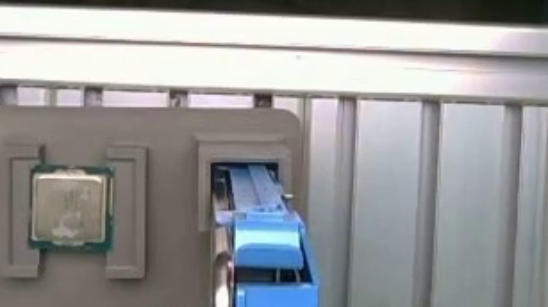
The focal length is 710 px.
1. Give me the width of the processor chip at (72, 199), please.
About 3.5 cm
